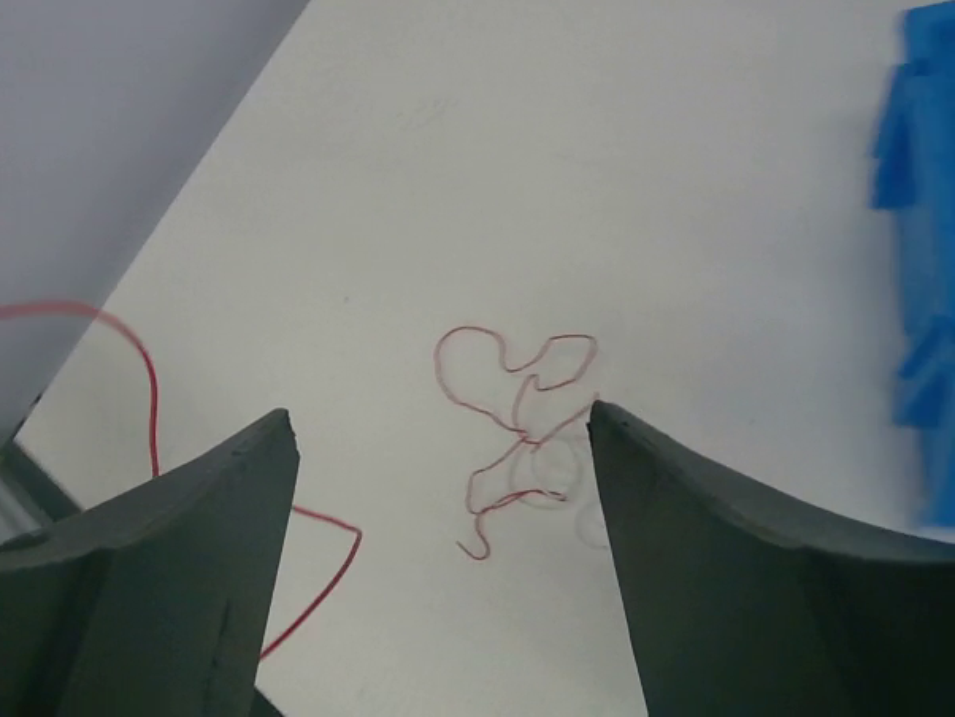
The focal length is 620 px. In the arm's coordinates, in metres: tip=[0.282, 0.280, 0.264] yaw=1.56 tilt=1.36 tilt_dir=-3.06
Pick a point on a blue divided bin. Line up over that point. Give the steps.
Blue divided bin: pixel (914, 149)
Going straight down, the gripper lands at: (620, 550)
Error right in the picture ≈ 0.167 m
Error up in the picture ≈ 0.152 m
Picture right, in the arm's axes = (cos(yaw), sin(yaw)) = (cos(1.56), sin(1.56)) = (0.011, 1.000)
Picture up, in the arm's axes = (-sin(yaw), cos(yaw)) = (-1.000, 0.011)
Move = error right × picture right + error up × picture up = 0.167 × (0.011, 1.000) + 0.152 × (-1.000, 0.011) = (-0.150, 0.169) m
New position = tip + move = (0.282, 0.280) + (-0.150, 0.169) = (0.132, 0.449) m
Length of the move = √((-0.150)² + 0.169²) = 0.226 m
Lined up before moving (within 0.02 m)? 0.226 ≥ 0.02, so no
